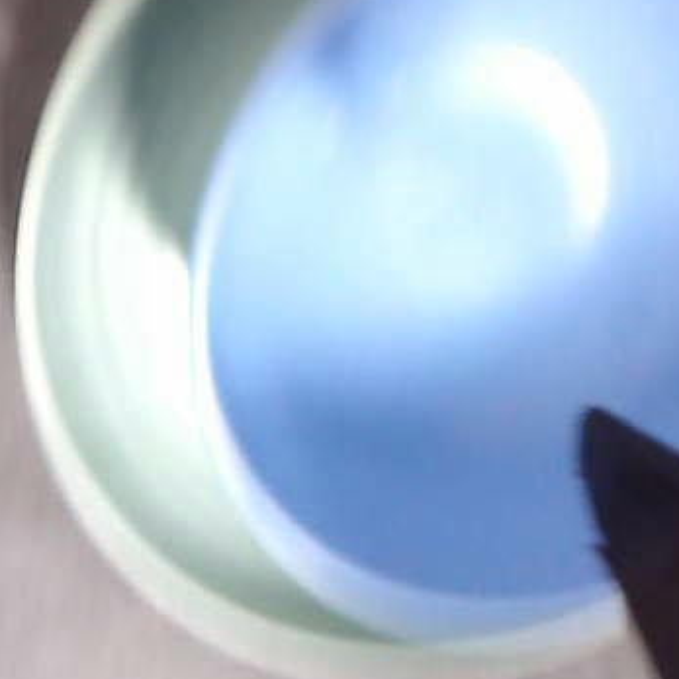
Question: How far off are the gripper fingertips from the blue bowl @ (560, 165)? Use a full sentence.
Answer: The distance from the fingertips to the blue bowl is 4.6 inches.

